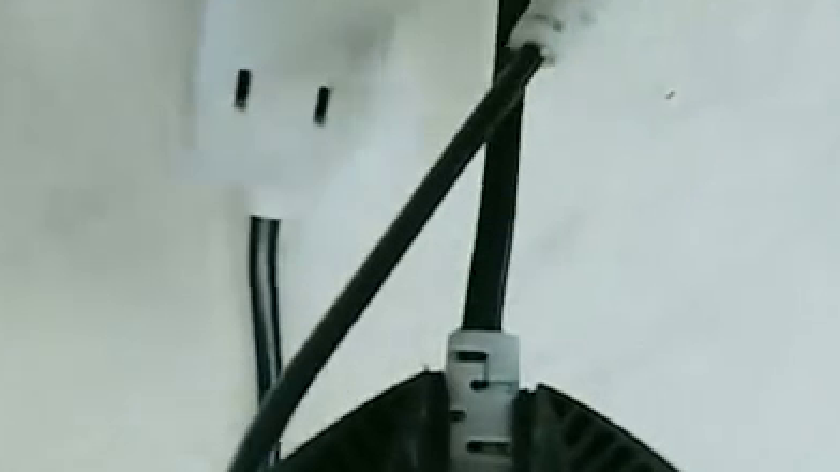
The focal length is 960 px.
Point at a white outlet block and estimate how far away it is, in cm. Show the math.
Position in the image: (301, 3)
Edge pixels: (202, 34), (387, 55)
Size in pixels = √((387 − 202)² + (55 − 34)²) = 186 px
Physical size ≈ 2.8 cm
Depth = focal length × physical size / size in pixels = 960 × 2.8 / 186 = 14.5 cm
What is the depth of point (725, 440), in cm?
21.6
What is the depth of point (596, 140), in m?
0.182
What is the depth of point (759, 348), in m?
0.207
